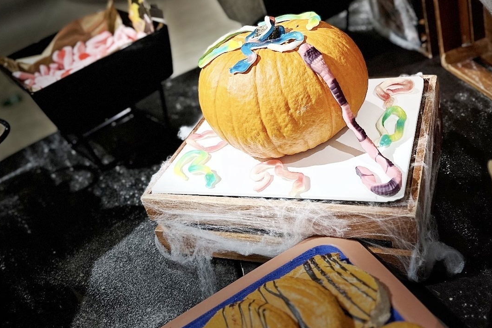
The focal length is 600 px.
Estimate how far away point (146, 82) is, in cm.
110.5
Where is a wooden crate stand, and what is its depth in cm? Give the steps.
Pixel: (358, 217)
Endpoints: (156, 235), (434, 182)
Apparent size = sqrt((434 - 156)^2 + (235 - 182)^2) = 283 px
True size: about 34.7 cm
Depth = focal length * true size / apparent size = 600 * 34.7 / 283 = 73.6 cm
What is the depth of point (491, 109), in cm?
101.1
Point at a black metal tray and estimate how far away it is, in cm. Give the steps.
Pixel: (103, 82)
Endpoints: (38, 104), (171, 57)
Apparent size = sqrt((171 - 38)^2 + (104 - 57)^2) = 141 px
True size: about 24.9 cm
Depth = focal length * true size / apparent size = 600 * 24.9 / 141 = 106.0 cm
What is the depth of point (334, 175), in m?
0.750
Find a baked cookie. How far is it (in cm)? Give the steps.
Pixel: (349, 289)
Endpoints: (308, 259), (389, 318)
Apparent size = sqrt((389 - 308)^2 + (318 - 259)^2) = 100 px
True size: about 10.7 cm
Depth = focal length * true size / apparent size = 600 * 10.7 / 100 = 64.2 cm
